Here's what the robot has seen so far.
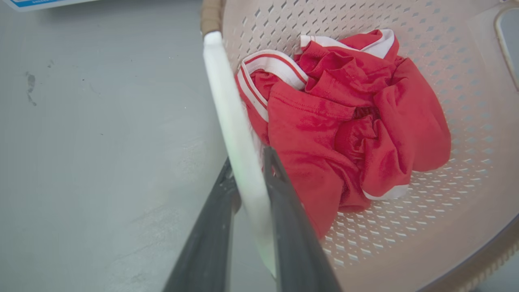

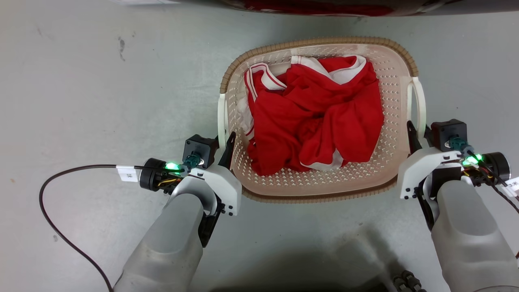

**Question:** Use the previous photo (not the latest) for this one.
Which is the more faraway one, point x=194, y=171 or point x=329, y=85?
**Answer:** Point x=194, y=171

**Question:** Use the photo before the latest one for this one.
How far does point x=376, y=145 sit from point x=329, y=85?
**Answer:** About 7.6 centimetres

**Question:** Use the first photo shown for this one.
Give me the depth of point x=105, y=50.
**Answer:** About 22.9 centimetres

